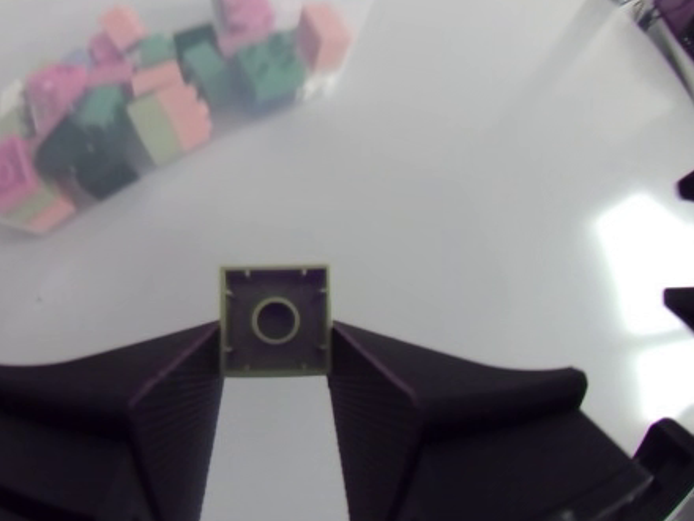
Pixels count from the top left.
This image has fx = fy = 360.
| pixel of the brick | [276, 294] |
